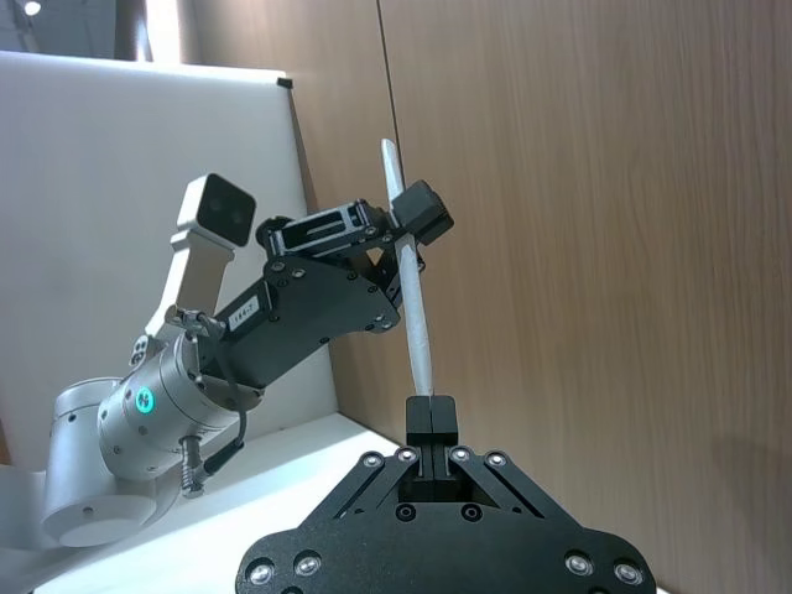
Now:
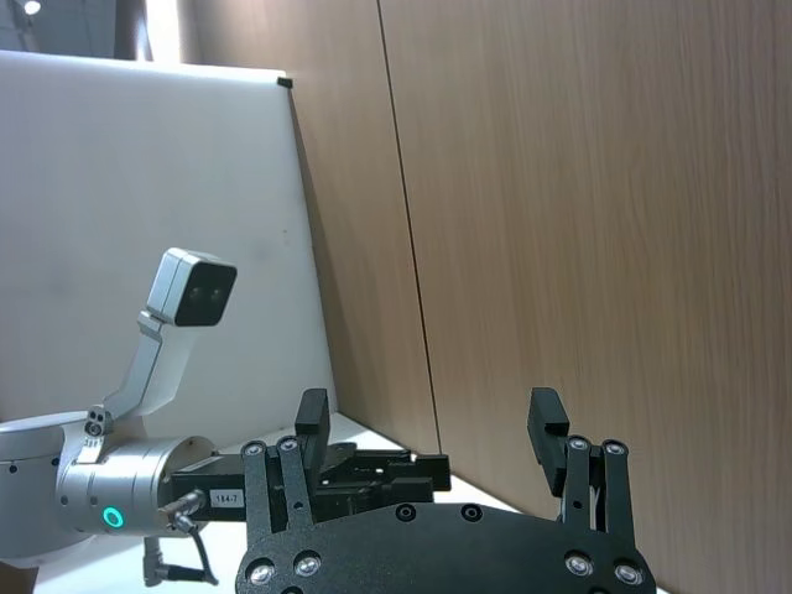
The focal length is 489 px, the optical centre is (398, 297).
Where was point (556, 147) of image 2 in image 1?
[556, 148]
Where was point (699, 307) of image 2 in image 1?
[699, 307]
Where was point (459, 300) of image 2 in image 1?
[459, 300]
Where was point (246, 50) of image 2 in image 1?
[246, 50]
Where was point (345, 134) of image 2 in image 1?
[345, 134]
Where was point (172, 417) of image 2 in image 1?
hidden
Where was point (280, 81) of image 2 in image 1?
[280, 81]
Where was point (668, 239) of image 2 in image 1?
[668, 239]
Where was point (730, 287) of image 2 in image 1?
[730, 287]
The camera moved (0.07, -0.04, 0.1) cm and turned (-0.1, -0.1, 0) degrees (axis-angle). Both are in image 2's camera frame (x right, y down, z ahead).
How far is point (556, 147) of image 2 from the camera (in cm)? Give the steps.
Match in image 1: (556, 148)
Lens distortion: small
Without the rotation = (556, 148) rotated by (0.1, 0.1, 0) degrees = (557, 147)
Disparity in x = 557 − 556 = 1 px, too small to triangulate
Depth by eye ≈ 44.0 cm
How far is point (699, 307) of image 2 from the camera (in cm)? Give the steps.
Match in image 1: (699, 307)
Lens distortion: small
Without the rotation = (699, 307) rotated by (0.1, 0.1, 0) degrees = (700, 306)
Disparity in x = 700 − 699 = 1 px, too small to triangulate
Depth by eye ≈ 35.8 cm
